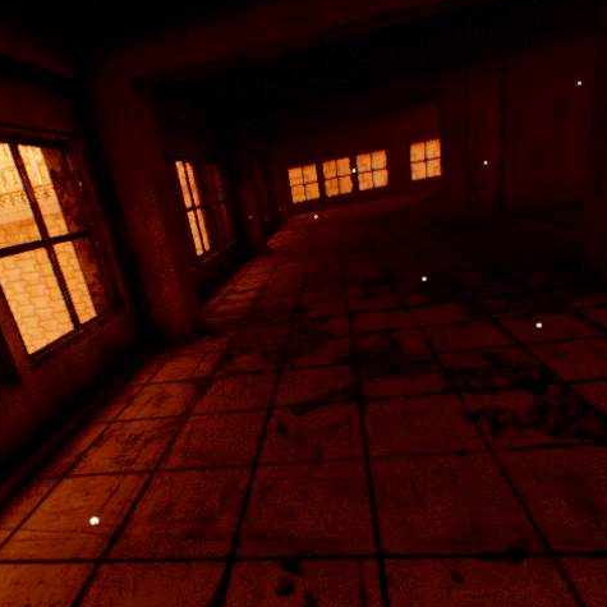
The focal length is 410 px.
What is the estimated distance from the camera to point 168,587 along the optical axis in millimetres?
1389

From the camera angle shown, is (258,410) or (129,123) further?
(129,123)

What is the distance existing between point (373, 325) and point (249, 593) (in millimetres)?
2624

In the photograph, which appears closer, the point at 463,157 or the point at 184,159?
the point at 184,159

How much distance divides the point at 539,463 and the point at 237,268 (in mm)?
6352

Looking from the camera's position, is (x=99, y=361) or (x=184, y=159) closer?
(x=99, y=361)

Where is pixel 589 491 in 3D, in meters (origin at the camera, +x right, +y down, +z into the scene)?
(1.08, 0.72, 1.61)

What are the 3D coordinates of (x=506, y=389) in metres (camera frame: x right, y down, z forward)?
(1.13, 0.49, 2.39)

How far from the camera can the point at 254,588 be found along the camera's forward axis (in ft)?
4.44

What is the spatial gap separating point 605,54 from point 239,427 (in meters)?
3.85

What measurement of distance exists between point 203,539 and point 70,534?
656 millimetres

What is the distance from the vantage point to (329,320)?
4029 mm

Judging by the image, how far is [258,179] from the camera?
1307 centimetres

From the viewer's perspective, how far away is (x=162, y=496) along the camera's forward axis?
1.87 metres

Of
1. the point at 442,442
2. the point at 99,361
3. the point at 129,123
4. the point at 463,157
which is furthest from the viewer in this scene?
the point at 463,157

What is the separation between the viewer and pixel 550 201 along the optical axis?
8.28 meters

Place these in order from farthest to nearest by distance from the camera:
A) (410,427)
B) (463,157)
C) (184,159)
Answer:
1. (463,157)
2. (184,159)
3. (410,427)

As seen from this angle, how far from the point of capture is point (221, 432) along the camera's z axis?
2.34 metres

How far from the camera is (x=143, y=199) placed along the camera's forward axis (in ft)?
12.1

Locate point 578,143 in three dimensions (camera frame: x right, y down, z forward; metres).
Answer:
(4.83, -2.79, 7.99)

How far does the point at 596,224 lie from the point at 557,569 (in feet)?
10.7

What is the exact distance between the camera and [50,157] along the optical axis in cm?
362

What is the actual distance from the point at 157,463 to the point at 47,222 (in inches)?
1806
